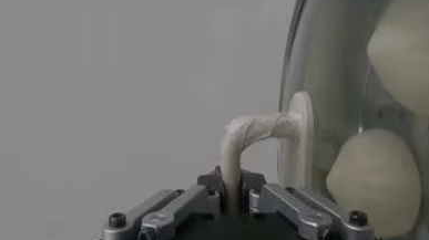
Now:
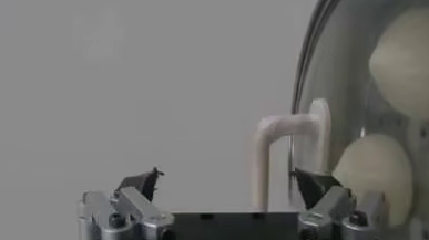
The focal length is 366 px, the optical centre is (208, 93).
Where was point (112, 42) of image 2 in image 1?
[79, 29]
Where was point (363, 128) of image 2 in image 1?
[360, 123]
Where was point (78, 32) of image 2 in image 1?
[39, 19]
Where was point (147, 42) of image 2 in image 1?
[119, 28]
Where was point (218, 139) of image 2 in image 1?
[201, 134]
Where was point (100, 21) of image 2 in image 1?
[64, 6]
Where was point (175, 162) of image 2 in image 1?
[154, 160]
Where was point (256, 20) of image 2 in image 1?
[239, 0]
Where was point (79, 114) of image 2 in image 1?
[45, 111]
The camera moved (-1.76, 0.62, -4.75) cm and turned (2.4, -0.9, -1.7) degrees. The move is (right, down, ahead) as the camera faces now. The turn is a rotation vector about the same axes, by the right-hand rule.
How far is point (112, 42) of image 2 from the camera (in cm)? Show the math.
Match in image 1: (79, 29)
Lens distortion: small
Without the rotation = (79, 29) rotated by (-2.4, 0.9, 1.7) degrees = (88, 41)
Disparity in x = 88 - 112 = -24 px
Pixels from centre = 88 - 208 = -120 px
Depth = (focal length * move right - pixels from centre * move ahead) / disparity = (366 * (-1.76) - (-120) * (-4.75)) / (-24) = (-644.16 - 570) / (-24) = -1214.16 / (-24) = 50.6 cm
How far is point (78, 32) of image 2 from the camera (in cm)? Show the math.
Match in image 1: (39, 19)
Lens distortion: small
Without the rotation = (39, 19) rotated by (-2.4, 0.9, 1.7) degrees = (49, 30)
Disparity in x = 49 - 78 = -29 px
Pixels from centre = 49 - 208 = -159 px
Depth = (focal length * move right - pixels from centre * move ahead) / disparity = (366 * (-1.76) - (-159) * (-4.75)) / (-29) = (-644.16 - 755.25) / (-29) = -1399.41 / (-29) = 48.3 cm
